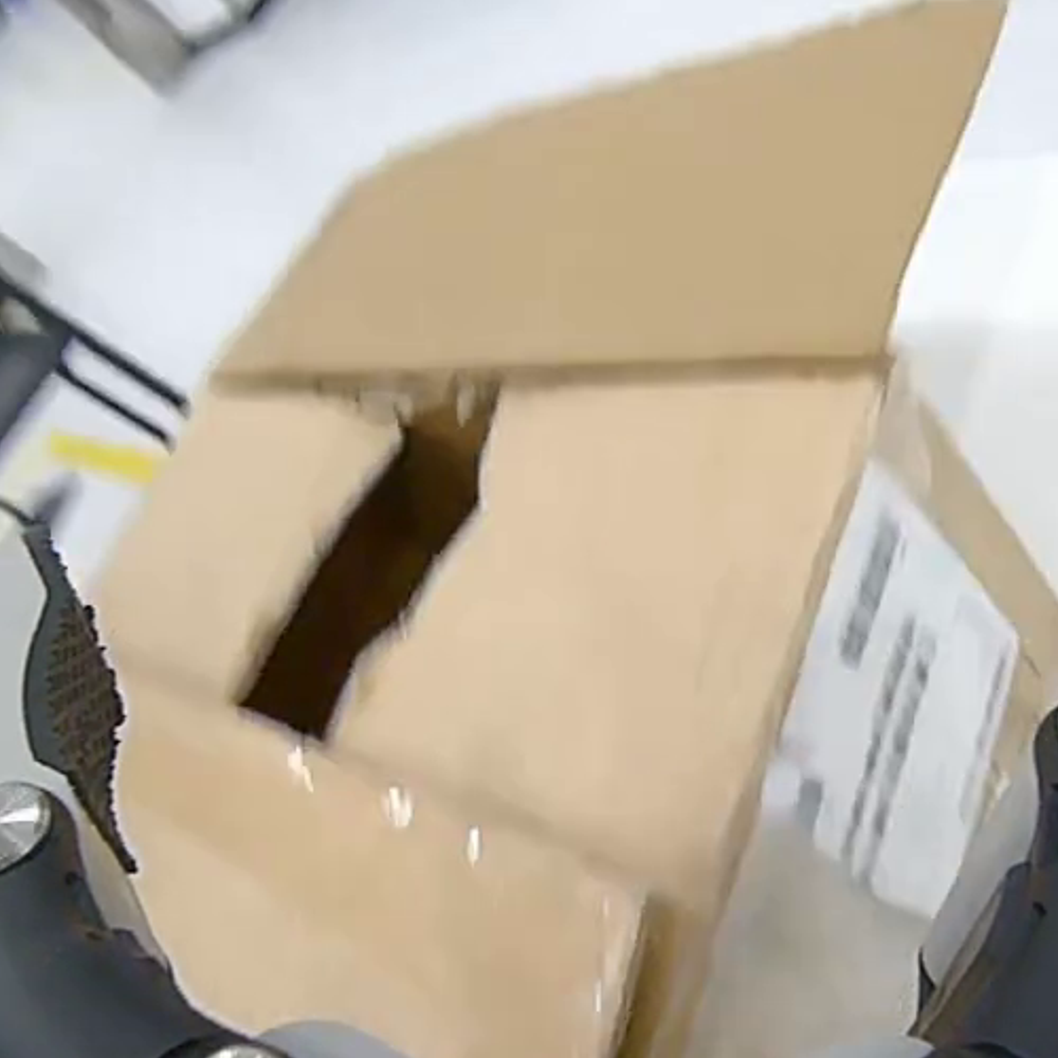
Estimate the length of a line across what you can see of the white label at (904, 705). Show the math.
True size ≈ 7.4 cm
Endpoints: (852, 876), (954, 547)
Size in pixels = √((954 − 852)² + (876 − 547)²) = 344 px
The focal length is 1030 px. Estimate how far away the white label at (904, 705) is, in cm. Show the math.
Distance = focal length × true size / size in pixels = 1030 × 7.4 / 344 = 22.2 cm
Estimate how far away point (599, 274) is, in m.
0.286
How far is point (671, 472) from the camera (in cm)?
23.4
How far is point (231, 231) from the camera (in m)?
3.098
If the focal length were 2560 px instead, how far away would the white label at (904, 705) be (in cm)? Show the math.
Distance = focal length × true size / size in pixels = 2560 × 7.4 / 344 = 55.1 cm
